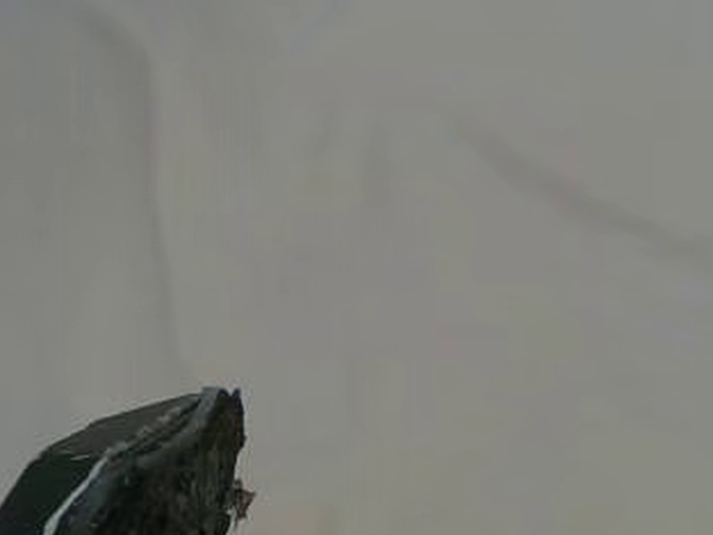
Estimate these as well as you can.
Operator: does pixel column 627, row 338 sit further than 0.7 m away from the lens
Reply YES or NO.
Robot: NO
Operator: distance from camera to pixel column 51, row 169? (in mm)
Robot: 464 mm
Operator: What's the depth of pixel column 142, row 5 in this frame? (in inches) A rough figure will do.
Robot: 23 in
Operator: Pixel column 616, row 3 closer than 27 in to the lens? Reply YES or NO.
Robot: YES
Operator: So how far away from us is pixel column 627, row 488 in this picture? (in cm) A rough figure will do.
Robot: 26 cm
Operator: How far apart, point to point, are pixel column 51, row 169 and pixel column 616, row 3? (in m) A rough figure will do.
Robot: 0.29 m
